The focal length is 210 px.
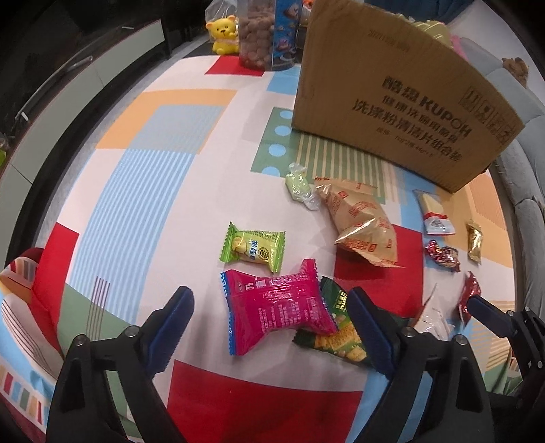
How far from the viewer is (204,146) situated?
195 mm

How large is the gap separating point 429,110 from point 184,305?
23.5 cm

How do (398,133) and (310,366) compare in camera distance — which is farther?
(398,133)

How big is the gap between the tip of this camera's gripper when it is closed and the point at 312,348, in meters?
0.059

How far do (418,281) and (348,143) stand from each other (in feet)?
0.511

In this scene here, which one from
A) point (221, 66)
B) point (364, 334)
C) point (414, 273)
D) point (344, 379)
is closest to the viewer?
point (364, 334)

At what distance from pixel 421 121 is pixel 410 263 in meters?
0.133

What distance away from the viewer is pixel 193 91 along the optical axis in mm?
235

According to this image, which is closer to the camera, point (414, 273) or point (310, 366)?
point (310, 366)

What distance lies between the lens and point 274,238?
15.4 cm

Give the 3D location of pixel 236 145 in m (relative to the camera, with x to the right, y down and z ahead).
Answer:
(-0.034, -0.087, 0.196)

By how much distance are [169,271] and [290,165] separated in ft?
0.445

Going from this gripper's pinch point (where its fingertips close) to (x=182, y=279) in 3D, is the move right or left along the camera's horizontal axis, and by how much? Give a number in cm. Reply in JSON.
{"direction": "left", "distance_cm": 6.7}

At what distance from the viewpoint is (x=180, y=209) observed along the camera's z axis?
0.169 meters

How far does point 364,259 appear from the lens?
16.1 centimetres

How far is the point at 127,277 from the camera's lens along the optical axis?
0.472 ft

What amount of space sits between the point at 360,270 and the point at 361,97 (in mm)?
148

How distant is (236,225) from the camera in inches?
6.53

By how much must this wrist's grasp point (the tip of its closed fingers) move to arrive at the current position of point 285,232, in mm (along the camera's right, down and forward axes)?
(13, -34, 35)

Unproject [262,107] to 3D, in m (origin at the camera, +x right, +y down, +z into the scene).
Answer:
(-0.009, -0.150, 0.222)

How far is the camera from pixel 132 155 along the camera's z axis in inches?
7.45

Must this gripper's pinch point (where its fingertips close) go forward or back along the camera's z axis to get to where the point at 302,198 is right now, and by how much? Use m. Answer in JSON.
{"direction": "forward", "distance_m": 0.041}

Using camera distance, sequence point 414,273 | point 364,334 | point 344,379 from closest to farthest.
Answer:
point 364,334
point 344,379
point 414,273

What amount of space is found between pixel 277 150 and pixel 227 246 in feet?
0.363

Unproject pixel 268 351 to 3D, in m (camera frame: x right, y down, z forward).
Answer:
(-0.002, 0.086, 0.133)

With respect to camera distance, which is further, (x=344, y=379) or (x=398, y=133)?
(x=398, y=133)

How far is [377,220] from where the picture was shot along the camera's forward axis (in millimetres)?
127
